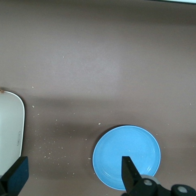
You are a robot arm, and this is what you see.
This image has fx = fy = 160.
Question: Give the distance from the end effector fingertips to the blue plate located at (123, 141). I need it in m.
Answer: 0.33

